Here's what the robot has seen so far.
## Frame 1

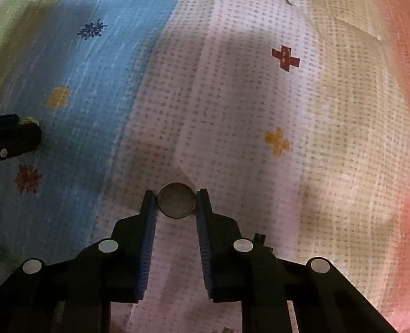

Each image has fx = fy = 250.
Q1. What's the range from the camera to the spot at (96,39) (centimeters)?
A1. 14.7

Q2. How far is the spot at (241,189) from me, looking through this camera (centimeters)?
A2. 12.8

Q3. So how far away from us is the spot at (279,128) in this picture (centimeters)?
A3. 13.5

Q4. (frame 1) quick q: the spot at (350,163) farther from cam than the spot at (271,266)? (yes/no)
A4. yes

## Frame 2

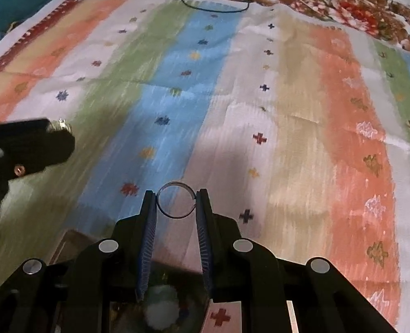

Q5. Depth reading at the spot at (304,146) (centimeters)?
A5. 33.1

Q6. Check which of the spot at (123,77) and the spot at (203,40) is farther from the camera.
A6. spot at (203,40)

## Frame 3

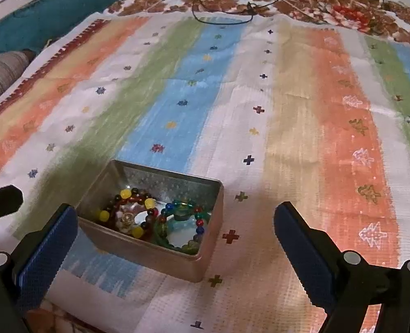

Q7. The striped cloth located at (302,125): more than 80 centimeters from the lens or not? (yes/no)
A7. no

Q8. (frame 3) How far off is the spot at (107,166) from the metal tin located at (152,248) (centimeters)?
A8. 12.4

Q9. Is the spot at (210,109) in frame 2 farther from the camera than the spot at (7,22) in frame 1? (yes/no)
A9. yes

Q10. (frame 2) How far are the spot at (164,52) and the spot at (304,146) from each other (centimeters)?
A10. 31.0

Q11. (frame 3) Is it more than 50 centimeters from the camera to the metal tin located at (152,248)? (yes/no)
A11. no

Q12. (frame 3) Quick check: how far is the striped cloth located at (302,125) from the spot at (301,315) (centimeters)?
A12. 28.6

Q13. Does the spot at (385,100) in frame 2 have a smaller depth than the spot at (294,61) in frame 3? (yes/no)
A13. yes

